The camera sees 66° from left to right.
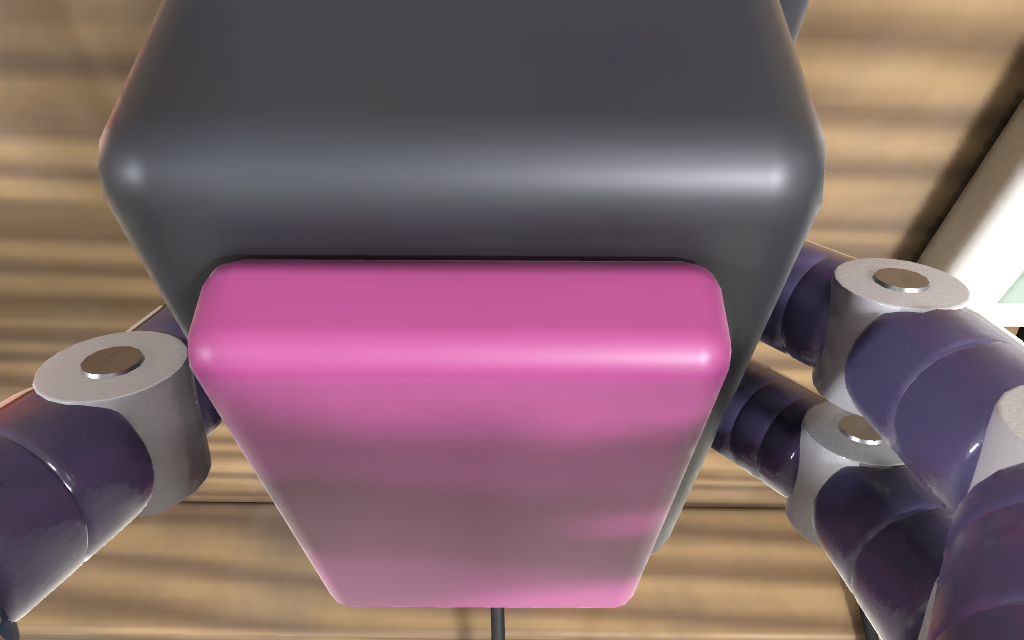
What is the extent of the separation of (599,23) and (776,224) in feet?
0.092

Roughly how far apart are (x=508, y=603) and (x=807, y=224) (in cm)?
8.1

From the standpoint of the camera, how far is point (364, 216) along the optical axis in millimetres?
76

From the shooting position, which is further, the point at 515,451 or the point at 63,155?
the point at 63,155

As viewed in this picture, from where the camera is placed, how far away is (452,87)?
77 mm

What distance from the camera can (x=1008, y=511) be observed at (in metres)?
0.064

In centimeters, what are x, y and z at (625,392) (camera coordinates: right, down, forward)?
(1.1, 0.7, 7.4)

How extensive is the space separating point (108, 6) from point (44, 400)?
0.131 metres

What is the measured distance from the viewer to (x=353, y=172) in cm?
7.4

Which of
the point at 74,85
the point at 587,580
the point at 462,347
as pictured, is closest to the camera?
the point at 462,347

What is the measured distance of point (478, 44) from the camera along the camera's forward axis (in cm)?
8.1

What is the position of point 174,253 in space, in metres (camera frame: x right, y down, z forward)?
(-0.034, -0.007, 0.080)

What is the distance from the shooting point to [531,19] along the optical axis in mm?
83

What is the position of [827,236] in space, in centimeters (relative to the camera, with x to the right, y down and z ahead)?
(10.0, -2.7, 25.2)

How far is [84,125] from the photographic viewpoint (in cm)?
21.8

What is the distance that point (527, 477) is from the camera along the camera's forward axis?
0.295 feet

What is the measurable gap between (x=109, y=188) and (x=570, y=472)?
0.056 m

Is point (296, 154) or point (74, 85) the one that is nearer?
point (296, 154)

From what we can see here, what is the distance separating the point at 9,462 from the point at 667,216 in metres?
0.073

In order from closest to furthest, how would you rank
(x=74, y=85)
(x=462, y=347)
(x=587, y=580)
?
(x=462, y=347) < (x=587, y=580) < (x=74, y=85)

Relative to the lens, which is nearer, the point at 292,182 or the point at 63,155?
the point at 292,182

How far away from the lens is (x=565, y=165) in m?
0.074

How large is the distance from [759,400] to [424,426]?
2.44 inches
